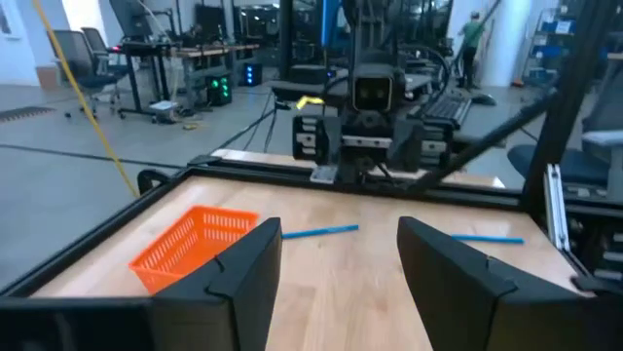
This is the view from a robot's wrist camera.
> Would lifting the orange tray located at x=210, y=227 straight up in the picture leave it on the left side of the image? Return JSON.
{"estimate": "yes"}
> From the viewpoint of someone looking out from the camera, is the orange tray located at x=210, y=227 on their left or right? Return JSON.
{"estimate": "left"}
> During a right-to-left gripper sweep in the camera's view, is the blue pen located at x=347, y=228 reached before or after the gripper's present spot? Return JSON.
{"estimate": "before"}
